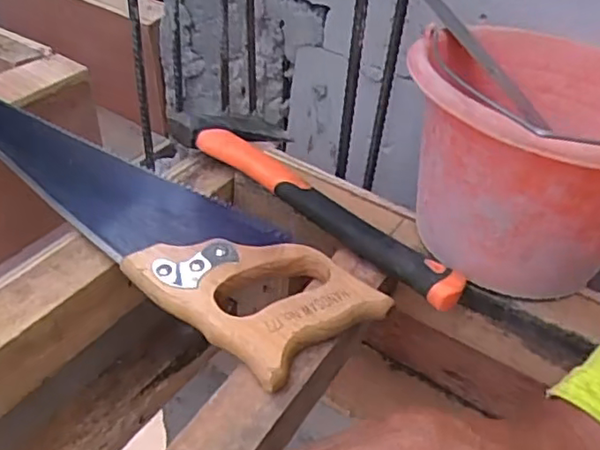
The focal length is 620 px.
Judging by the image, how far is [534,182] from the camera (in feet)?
1.383

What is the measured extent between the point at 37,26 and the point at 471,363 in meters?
0.813

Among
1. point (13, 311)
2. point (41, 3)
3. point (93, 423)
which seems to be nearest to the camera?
point (13, 311)

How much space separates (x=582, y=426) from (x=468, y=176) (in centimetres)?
23.6

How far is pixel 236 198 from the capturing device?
0.623 m

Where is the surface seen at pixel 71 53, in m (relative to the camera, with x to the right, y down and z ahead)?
(-0.367, -0.275, 0.989)

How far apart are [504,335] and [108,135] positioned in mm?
723

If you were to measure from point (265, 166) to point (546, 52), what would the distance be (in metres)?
0.285

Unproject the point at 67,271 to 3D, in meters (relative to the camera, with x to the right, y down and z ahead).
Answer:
(-0.193, 0.038, 0.512)

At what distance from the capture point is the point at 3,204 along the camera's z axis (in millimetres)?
702

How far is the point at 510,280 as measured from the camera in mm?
501

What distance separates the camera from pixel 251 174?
0.609 meters

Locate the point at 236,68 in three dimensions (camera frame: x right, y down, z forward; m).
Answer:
(-0.086, -0.214, 0.845)

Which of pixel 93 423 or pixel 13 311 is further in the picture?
pixel 93 423

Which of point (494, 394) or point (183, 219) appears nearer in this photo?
point (183, 219)

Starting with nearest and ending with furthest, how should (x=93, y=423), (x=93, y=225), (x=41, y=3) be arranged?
(x=93, y=225) < (x=93, y=423) < (x=41, y=3)

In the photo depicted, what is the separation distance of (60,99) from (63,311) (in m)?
0.329

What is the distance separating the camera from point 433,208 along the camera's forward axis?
51.5 centimetres

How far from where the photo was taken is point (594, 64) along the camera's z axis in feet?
1.862

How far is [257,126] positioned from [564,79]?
0.314 meters

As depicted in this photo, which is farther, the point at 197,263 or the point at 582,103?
the point at 582,103

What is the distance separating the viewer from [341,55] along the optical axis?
0.744 m

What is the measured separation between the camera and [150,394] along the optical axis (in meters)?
0.676
